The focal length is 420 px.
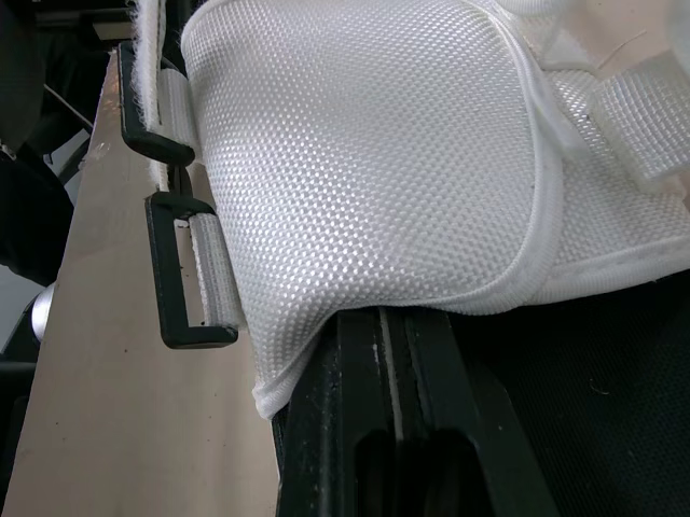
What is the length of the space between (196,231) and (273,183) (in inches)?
1.17

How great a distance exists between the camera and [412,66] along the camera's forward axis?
3.64 inches

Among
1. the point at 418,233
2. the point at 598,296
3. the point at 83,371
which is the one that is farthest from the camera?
the point at 83,371

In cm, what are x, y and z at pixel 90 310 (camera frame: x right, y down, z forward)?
(-9.5, 1.8, 15.3)

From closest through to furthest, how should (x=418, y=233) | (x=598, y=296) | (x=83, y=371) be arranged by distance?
(x=418, y=233) → (x=598, y=296) → (x=83, y=371)

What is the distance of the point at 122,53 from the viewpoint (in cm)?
9.7

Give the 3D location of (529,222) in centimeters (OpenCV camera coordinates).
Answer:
(3.3, -0.7, 7.6)

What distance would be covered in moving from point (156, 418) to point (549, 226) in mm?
116

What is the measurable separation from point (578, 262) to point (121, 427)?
130mm

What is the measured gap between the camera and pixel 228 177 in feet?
0.29

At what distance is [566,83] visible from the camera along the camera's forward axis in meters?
0.10

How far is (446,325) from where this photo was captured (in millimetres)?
68

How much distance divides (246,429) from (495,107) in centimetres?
10.0

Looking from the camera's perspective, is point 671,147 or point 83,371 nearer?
point 671,147

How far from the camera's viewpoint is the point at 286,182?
0.263 feet

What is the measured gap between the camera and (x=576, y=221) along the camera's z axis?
0.273ft

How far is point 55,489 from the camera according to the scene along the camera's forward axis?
4.78 inches

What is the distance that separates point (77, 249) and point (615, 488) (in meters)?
0.20

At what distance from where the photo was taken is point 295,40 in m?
0.10

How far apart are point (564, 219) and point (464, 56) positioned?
0.04m

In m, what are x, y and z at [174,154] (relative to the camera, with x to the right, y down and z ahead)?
(-0.040, -0.025, 0.096)

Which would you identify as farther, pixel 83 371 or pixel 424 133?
pixel 83 371
